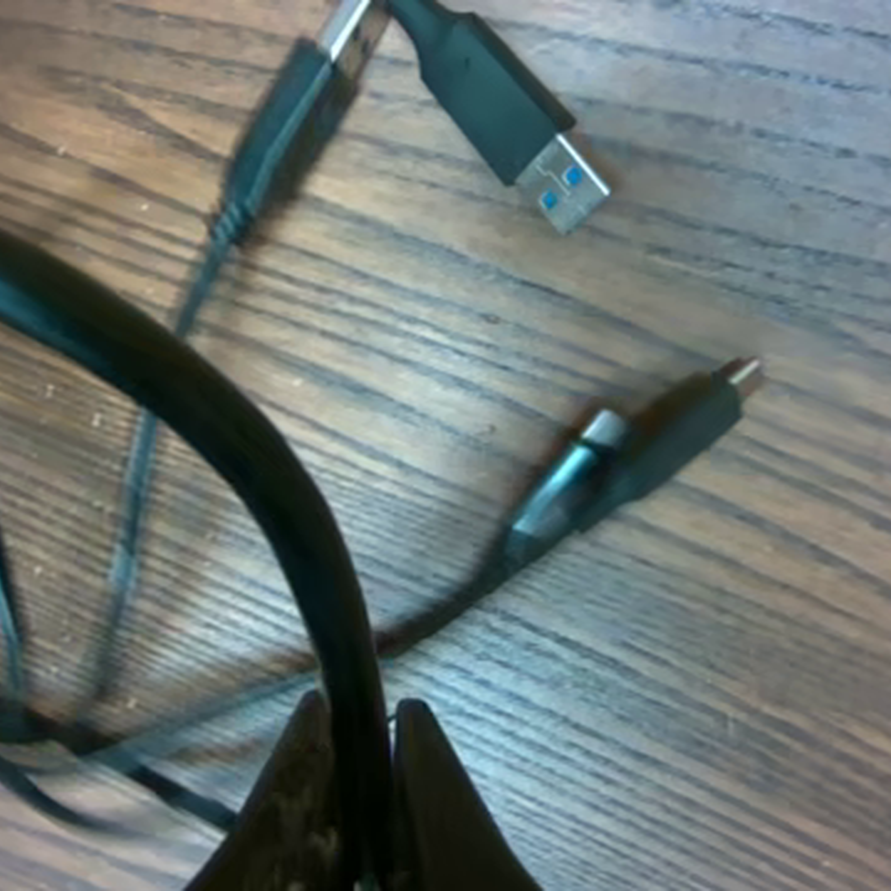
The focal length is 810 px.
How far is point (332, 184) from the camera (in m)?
0.15
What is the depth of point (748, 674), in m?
0.15
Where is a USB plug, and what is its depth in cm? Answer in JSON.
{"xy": [506, 110], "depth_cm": 13.7}
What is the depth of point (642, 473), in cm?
14.7
